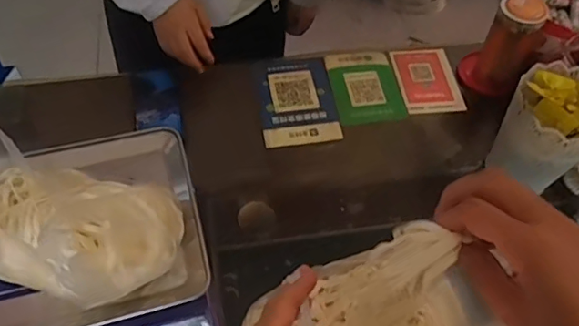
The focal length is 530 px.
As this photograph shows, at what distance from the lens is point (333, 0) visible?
213.5 cm

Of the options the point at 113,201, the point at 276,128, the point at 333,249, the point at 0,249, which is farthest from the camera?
the point at 276,128

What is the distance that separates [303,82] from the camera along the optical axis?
0.91 metres

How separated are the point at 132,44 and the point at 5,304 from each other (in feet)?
2.01

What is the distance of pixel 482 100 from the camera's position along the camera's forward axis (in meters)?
0.90

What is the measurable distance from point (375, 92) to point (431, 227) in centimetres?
58.9

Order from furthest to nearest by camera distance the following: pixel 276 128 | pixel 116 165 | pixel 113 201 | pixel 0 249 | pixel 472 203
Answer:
1. pixel 276 128
2. pixel 116 165
3. pixel 113 201
4. pixel 0 249
5. pixel 472 203

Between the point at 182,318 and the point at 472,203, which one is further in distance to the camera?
the point at 182,318

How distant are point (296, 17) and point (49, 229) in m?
0.77

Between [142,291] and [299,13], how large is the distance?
0.68m

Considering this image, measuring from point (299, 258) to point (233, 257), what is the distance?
91mm

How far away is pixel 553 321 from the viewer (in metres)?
0.30

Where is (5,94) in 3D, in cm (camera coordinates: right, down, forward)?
(-46.4, -11.3, 86.2)

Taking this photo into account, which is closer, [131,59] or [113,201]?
[113,201]

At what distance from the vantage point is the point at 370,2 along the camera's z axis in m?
2.18

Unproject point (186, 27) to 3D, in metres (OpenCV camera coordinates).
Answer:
(-0.164, -0.215, 0.836)

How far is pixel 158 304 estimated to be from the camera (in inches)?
22.36

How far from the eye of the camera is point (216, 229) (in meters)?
0.74

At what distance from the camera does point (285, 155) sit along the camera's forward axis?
836 mm

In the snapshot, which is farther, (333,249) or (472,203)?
(333,249)

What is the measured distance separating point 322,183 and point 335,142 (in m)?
0.07

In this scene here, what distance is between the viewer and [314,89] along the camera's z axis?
35.50 inches

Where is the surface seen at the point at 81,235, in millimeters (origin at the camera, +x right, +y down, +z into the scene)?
(-214, 74, 541)
